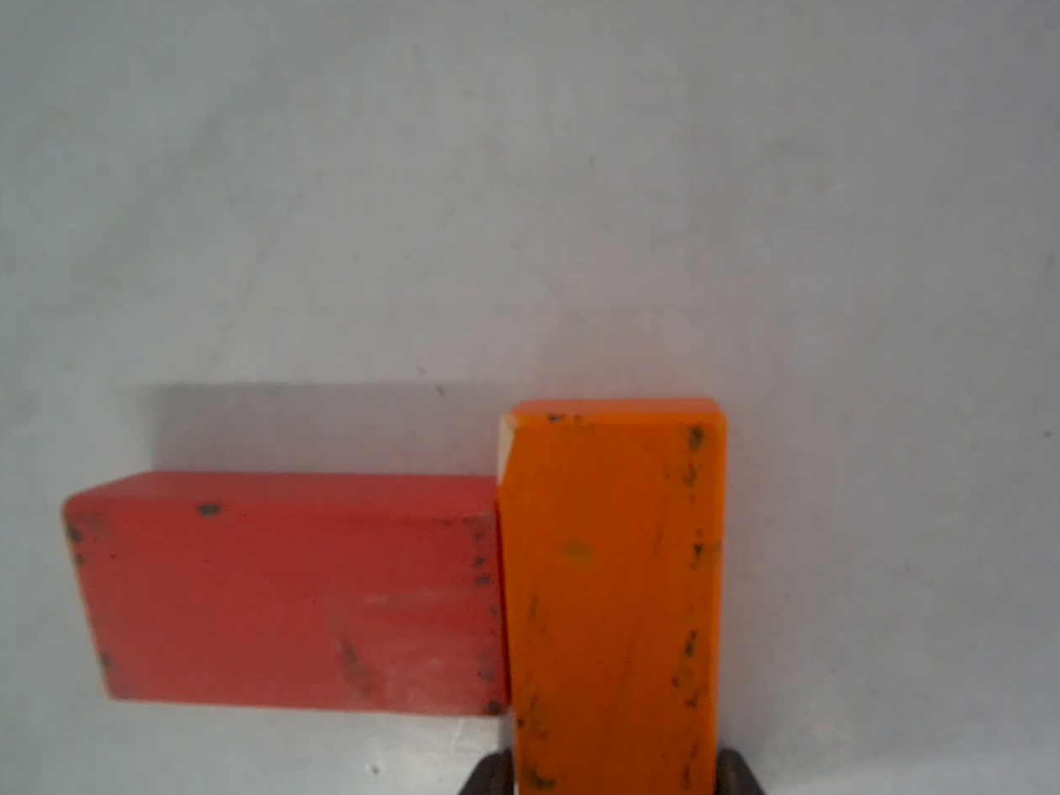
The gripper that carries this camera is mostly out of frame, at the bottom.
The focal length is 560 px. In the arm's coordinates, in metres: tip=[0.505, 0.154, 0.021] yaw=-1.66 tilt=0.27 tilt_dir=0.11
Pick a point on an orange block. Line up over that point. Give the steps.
Orange block: at (608, 589)
Going straight down, the gripper lands at: (613, 784)
Offset right in the image ≈ -0.001 m
Offset up in the image ≈ 0.040 m
Image right, in the arm's axes = (cos(yaw), sin(yaw)) = (cos(-1.66), sin(-1.66)) = (-0.089, -0.996)
Image up, in the arm's axes = (-sin(yaw), cos(yaw)) = (0.996, -0.089)
Move = offset right · image right + offset up · image up = -0.001 · (-0.089, -0.996) + 0.040 · (0.996, -0.089) = (0.040, -0.003) m
Target = tip + move = (0.505, 0.154) + (0.040, -0.003) = (0.545, 0.151) m
Length of the move = √(0.040² + (-0.003)²) = 0.040 m
Lined up before the move (within 0.02 m)? 0.040 ≥ 0.02, so no
